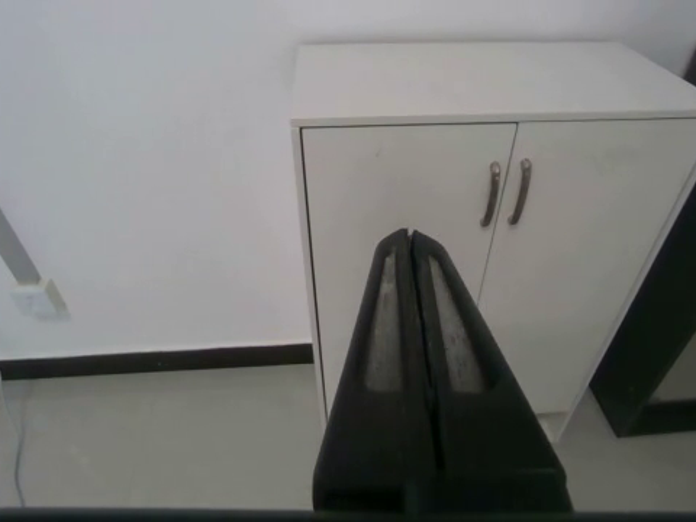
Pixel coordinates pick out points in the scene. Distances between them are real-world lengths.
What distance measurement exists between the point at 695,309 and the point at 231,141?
0.75m

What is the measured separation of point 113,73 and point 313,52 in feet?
0.92

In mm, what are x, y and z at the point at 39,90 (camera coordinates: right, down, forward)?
(-425, -235, 678)

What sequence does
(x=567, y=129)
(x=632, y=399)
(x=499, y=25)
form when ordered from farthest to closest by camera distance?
(x=632, y=399)
(x=499, y=25)
(x=567, y=129)

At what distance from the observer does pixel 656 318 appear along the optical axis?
0.79 m

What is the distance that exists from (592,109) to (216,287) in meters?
0.71

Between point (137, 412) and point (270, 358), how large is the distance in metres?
0.29

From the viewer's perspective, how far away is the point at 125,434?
0.98 metres

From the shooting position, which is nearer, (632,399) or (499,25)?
(499,25)

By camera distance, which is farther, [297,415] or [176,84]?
[297,415]

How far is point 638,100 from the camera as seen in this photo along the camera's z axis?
48.8 centimetres

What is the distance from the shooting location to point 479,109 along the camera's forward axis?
468 mm

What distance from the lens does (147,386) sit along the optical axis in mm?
1054

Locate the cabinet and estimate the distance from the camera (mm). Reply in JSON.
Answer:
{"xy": [503, 234], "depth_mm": 567}

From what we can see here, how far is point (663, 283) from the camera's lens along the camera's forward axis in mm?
766

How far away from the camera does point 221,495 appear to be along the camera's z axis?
893 mm

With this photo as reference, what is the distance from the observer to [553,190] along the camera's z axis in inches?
20.84

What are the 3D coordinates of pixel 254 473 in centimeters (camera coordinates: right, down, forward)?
(-17.9, 40.9, 91.9)
